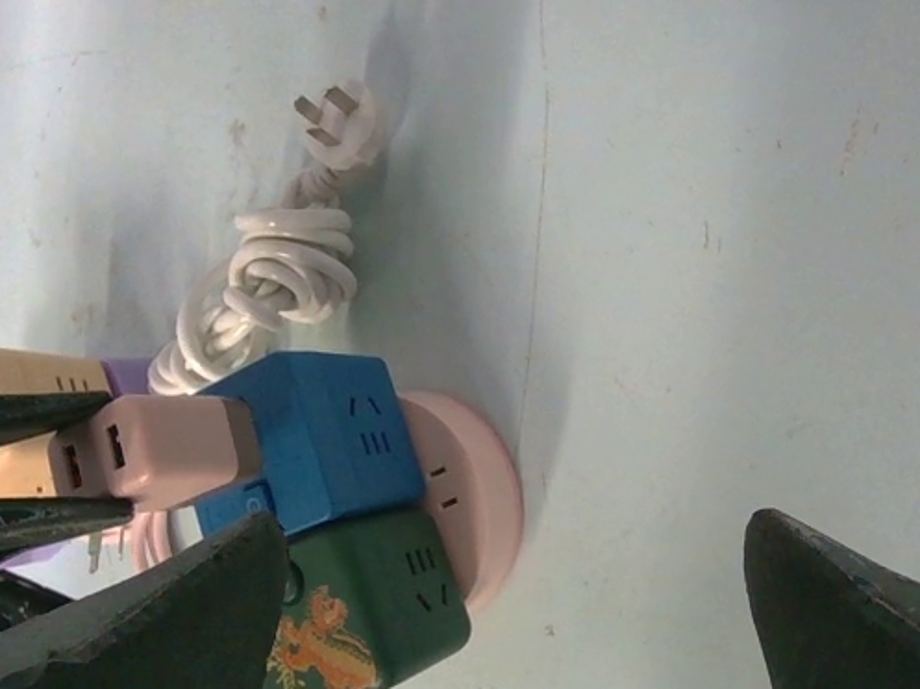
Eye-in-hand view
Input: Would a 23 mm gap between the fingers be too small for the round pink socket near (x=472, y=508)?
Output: Yep
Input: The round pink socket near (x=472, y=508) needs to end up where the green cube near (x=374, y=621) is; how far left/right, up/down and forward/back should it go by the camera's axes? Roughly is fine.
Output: Left 29 mm / down 31 mm / back 51 mm
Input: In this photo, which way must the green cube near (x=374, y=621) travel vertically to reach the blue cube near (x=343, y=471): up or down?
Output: Up
